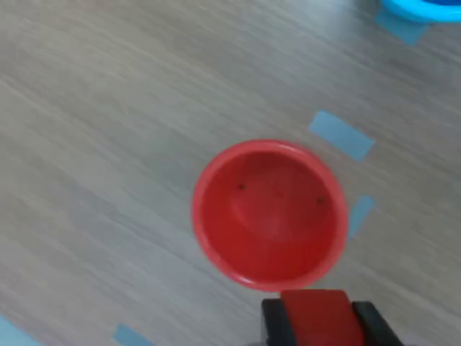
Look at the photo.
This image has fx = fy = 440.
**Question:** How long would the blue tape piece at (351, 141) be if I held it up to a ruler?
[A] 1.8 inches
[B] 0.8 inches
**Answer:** A

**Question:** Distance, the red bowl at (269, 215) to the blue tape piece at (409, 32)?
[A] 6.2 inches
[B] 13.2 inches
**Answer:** A

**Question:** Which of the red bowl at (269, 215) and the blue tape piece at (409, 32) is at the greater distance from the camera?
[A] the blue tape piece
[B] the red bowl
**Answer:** B

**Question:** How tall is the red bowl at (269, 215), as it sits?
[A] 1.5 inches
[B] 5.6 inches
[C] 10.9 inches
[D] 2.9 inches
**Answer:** D

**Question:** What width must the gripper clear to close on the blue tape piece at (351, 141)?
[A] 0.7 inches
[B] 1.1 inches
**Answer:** A

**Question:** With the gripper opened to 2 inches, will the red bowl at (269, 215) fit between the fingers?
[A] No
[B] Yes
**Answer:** A

